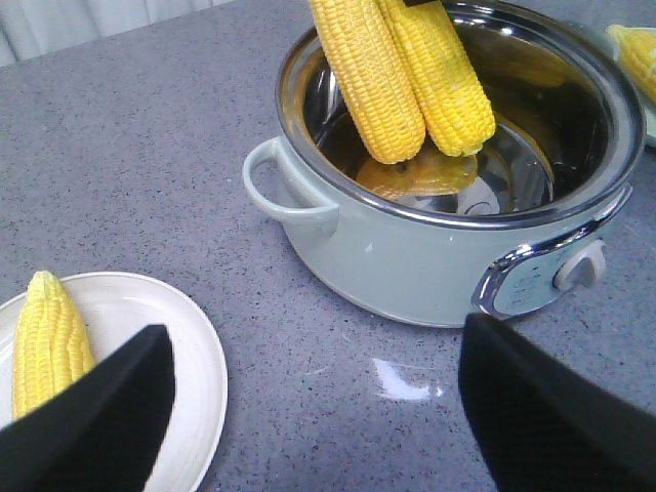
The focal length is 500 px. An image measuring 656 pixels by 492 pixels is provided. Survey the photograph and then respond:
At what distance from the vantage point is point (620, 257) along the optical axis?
1.391 ft

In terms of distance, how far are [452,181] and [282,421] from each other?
9.23 inches

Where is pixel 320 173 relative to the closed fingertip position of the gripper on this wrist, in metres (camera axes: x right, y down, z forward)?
(0.001, -0.060, 0.181)

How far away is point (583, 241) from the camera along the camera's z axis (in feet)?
0.968

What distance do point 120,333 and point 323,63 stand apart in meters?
0.250

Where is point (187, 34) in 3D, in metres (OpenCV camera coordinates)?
(-0.162, -0.235, 0.634)

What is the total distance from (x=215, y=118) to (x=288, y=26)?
0.192 metres

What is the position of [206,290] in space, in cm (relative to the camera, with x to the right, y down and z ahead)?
(-8.9, 5.4, 40.5)

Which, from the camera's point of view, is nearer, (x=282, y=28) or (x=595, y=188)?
(x=595, y=188)

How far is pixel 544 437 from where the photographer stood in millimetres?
83

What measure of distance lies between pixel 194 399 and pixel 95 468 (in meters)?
0.277

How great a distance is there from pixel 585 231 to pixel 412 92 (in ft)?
0.543

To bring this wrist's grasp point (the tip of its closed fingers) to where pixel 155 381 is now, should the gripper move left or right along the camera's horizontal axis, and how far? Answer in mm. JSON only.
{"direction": "left", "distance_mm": 34}

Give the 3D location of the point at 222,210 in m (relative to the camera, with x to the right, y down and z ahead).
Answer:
(-0.085, -0.012, 0.456)

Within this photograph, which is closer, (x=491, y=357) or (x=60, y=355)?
(x=491, y=357)

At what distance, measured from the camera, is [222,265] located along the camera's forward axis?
1.375 ft

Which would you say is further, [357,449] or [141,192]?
[141,192]

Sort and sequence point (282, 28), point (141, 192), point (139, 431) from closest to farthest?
point (139, 431) → point (141, 192) → point (282, 28)

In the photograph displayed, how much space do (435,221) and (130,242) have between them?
0.274m

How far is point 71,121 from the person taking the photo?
1.741ft

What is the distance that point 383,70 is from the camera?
0.364 m

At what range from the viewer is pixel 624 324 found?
1.270ft

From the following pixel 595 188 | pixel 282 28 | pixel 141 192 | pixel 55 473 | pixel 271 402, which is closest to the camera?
pixel 55 473

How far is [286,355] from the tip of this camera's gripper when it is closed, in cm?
26.0

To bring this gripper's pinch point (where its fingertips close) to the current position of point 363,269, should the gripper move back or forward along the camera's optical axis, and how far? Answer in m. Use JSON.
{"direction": "forward", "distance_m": 0.206}

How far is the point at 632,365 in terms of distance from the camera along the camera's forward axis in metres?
0.367

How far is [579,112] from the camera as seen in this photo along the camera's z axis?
371 millimetres
